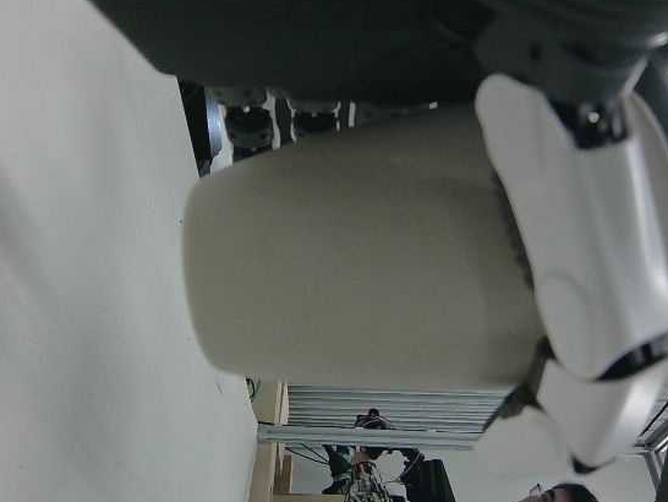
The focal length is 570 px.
(1) Need depth of the point at (70, 94) from the camera.
A: 820 mm B: 390 mm
Solution: B
(2) 50 mm — is the point at (211, 81) closer than that to the camera?
A: No B: Yes
Solution: A
(3) What's the straight distance from the point at (411, 287) over to the point at (70, 94)?
A: 191 mm B: 367 mm
Solution: B
(4) depth of the point at (411, 287)
A: 64 mm B: 106 mm C: 174 mm
Solution: B
(5) Looking at this photo, what's the depth of the point at (9, 157)?
A: 321 mm B: 452 mm C: 895 mm D: 636 mm
Solution: A
(6) Could you check which is nearer to the camera, the point at (567, 54) or the point at (482, 153)?
A: the point at (567, 54) B: the point at (482, 153)
Solution: A
(7) In this photo, does the point at (390, 52) lie less than 30 mm from the point the shot was taken from?
A: No B: Yes
Solution: A
(8) how far the point at (211, 81) from the point at (390, 52)
Answer in millimeters.
Solution: 31 mm
